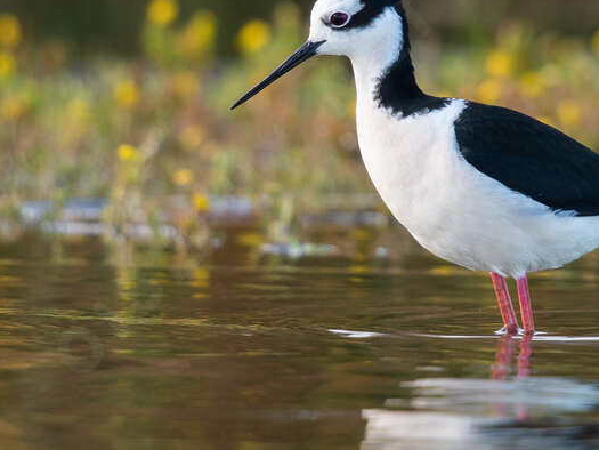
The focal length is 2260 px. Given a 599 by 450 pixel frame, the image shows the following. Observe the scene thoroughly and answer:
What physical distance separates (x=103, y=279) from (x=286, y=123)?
3.86m

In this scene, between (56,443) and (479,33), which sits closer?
(56,443)

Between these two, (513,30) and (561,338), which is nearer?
(561,338)

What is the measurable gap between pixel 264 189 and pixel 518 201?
3535 millimetres

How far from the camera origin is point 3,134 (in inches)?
458

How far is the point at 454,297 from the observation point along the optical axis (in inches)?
319

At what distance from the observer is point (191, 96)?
39.9 feet

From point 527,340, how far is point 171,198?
3852 mm

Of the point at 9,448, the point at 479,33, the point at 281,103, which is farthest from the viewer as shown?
the point at 479,33

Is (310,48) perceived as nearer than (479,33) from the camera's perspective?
Yes

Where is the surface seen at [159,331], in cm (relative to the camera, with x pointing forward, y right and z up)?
(705, -44, -33)

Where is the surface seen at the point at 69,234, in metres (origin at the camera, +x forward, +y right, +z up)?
(9.62, -0.98, -0.04)

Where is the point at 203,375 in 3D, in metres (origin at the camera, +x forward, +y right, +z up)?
(6.30, -0.27, -0.42)

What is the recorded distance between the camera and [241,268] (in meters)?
8.60

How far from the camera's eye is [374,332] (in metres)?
7.10

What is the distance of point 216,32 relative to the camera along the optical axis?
19.8m

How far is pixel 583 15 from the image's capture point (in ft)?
70.5

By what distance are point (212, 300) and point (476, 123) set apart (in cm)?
116

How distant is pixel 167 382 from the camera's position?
20.3ft

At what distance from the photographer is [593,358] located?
6.71 meters

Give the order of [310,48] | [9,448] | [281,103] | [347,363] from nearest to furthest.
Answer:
[9,448] → [347,363] → [310,48] → [281,103]

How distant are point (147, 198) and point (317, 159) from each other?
1102 mm

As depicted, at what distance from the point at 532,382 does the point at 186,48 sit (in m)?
7.00
